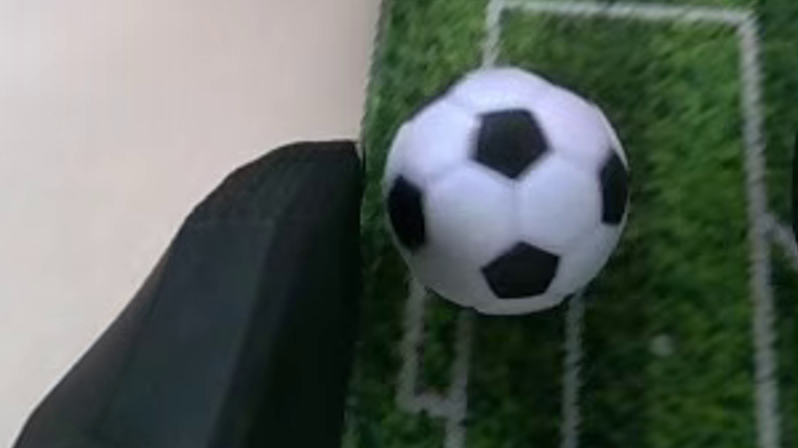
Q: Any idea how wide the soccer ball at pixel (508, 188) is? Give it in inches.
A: That'd be about 0.9 inches.
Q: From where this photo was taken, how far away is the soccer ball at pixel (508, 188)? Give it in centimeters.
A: I'd say 9.4 centimeters.
